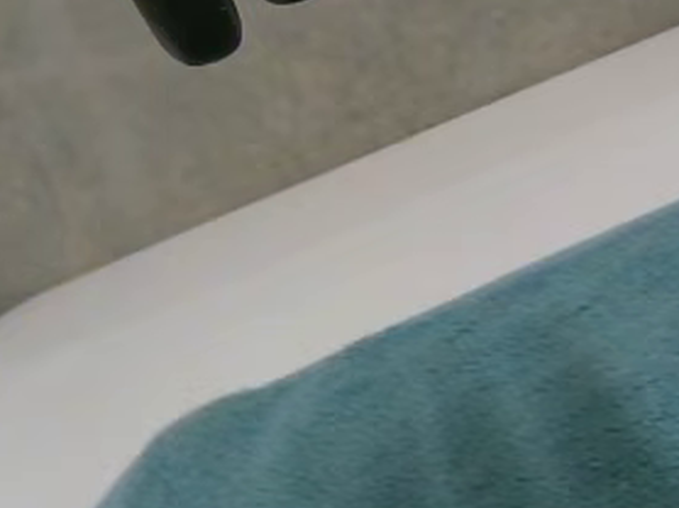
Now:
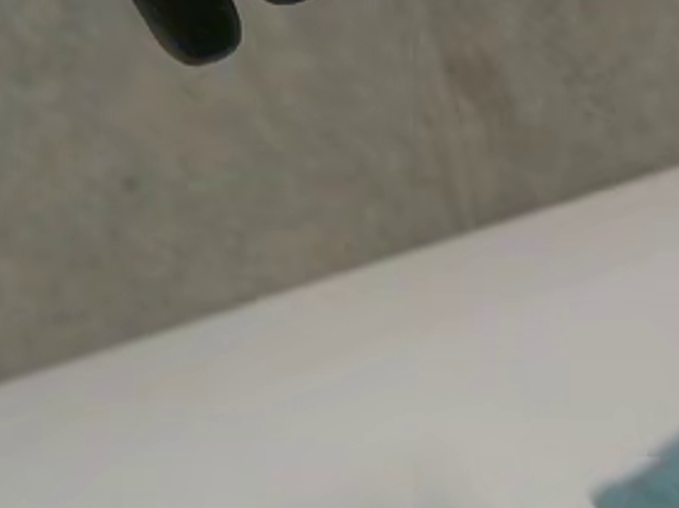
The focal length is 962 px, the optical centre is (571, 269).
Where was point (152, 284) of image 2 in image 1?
[429, 78]
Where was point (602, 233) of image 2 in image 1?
out of view
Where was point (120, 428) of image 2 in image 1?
[436, 189]
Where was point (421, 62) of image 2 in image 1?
out of view
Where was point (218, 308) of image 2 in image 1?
[489, 99]
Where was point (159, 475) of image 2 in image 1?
[491, 210]
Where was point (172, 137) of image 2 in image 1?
out of view
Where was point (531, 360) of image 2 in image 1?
out of view
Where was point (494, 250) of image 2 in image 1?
out of view
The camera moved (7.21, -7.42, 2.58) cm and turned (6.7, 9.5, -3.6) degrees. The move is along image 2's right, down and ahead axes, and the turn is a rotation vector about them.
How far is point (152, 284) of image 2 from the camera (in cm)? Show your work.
Match in image 1: (429, 78)
Lens distortion: small
Corrected for the turn = (429, 78) rotated by (-6.7, -9.5, 3.6) degrees = (273, 174)
Shift in x = 273 - 152 = 121 px
Pixels from centre = 273 - 571 = -298 px
Depth = (focal length · move right - pixels from centre · move ahead) / shift = (962 · 7.21 - (-298) · 2.58) / 121 = (6936.02 - (-768.84)) / 121 = 7704.86 / 121 = 63.7 cm
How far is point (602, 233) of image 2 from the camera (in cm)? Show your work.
Match in image 1: out of view, so can't triangulate
Depth by eye ≈ 63.3 cm
